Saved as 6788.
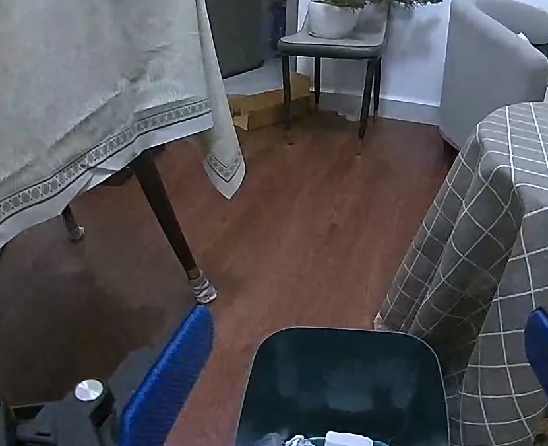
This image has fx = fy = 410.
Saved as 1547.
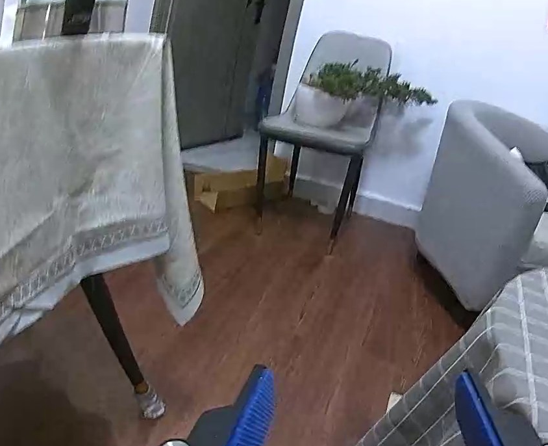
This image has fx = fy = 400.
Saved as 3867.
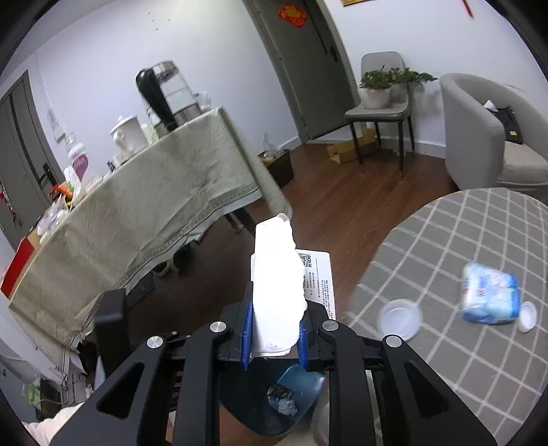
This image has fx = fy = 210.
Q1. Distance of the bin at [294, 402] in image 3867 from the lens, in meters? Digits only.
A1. 0.471

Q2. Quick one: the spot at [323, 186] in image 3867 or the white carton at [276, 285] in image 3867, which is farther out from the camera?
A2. spot at [323, 186] in image 3867

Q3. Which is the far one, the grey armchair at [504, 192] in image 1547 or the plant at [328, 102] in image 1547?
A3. plant

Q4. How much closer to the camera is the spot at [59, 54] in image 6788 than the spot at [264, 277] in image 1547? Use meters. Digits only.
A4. 0.912

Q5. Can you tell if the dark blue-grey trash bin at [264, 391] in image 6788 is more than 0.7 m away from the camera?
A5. No.

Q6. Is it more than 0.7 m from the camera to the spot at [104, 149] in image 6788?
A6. No.

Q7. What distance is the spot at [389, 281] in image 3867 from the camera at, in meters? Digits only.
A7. 0.189

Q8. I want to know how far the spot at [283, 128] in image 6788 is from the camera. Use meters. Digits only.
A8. 1.817

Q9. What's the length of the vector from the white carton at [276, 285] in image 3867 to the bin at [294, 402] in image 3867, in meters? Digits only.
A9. 0.612

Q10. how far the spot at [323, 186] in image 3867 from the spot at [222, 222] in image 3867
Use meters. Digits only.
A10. 0.759

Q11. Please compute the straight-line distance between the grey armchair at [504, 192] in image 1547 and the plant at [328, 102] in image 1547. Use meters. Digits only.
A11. 0.727

